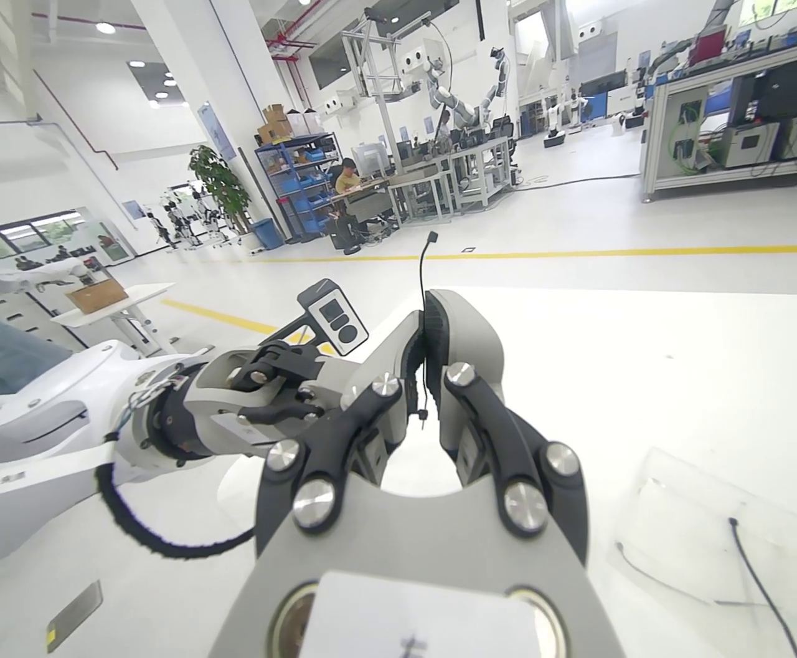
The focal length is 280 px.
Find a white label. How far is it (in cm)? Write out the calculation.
Position in the image: (361, 615)
Edge pixels: (311, 614), (533, 614)
Apparent size = 533 - 311 = 222 px
Actual size ≈ 3.5 cm
Depth = focal length * actual size / apparent size = 280 * 3.5 / 222 = 4.4 cm
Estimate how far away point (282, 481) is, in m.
0.063
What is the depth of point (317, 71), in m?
5.809
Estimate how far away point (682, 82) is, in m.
2.186
